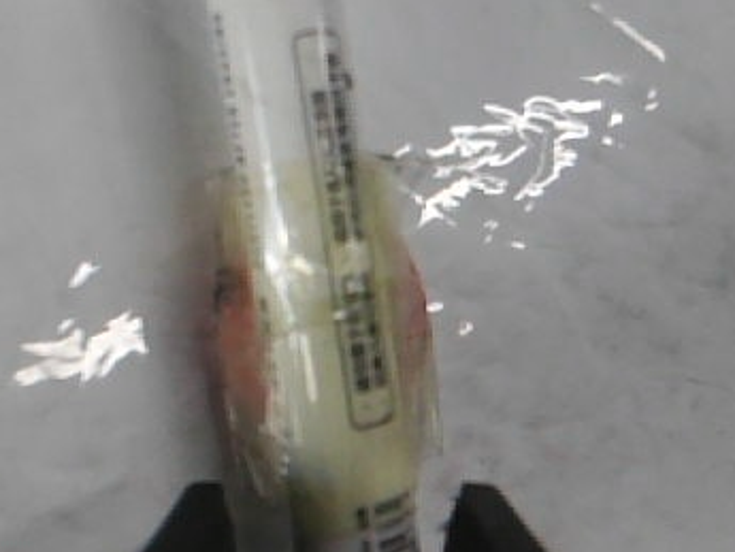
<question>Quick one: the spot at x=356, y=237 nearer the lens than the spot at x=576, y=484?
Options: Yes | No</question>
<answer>Yes</answer>
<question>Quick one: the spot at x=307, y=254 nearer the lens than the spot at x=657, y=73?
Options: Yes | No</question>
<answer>Yes</answer>
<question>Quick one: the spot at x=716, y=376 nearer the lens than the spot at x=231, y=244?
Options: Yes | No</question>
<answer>No</answer>
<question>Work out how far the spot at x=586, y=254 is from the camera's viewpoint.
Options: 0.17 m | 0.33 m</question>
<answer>0.17 m</answer>
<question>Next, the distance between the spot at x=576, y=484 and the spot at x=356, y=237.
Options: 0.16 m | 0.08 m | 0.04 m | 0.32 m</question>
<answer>0.08 m</answer>
